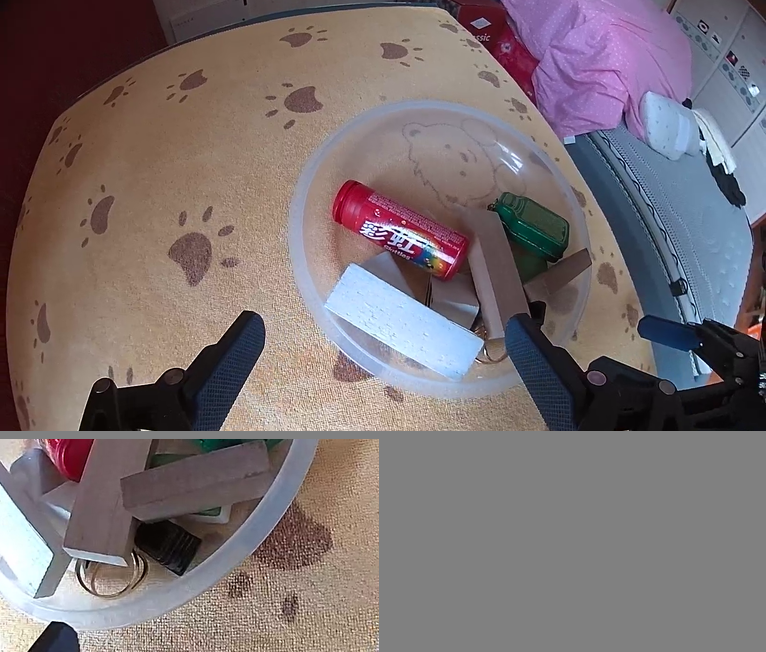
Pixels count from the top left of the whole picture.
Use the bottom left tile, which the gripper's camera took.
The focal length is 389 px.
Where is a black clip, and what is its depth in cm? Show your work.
Pixel: (167, 547)
Opposite edges: (154, 562), (177, 524)
Size in pixels = sqrt((177 - 154)^2 + (562 - 524)^2) = 44 px
Actual size ≈ 1.9 cm
Depth = focal length * actual size / size in pixels = 389 * 1.9 / 44 = 16.8 cm
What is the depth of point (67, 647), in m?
0.099
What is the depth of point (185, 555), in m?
0.169
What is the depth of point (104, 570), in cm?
19.6
